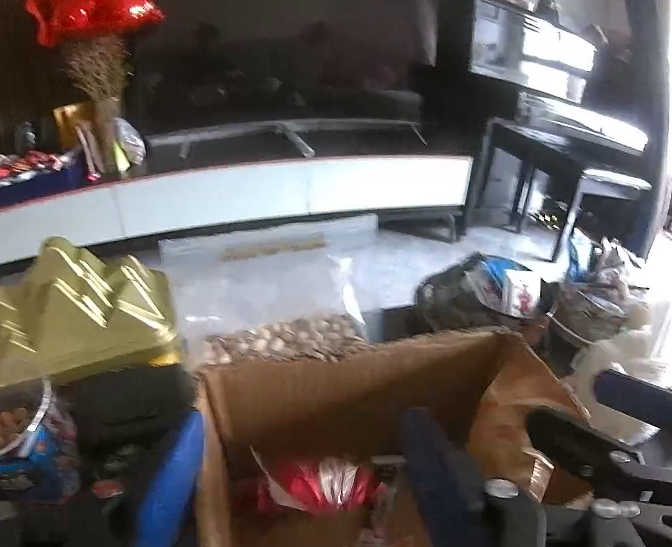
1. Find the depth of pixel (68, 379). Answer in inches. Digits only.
10.7
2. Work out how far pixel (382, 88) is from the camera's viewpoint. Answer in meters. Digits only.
1.462
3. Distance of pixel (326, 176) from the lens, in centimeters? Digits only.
127.1
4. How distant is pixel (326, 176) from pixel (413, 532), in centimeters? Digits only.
115.3
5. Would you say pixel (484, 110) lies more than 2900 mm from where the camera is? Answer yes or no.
No.
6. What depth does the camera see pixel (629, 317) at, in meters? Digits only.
0.419
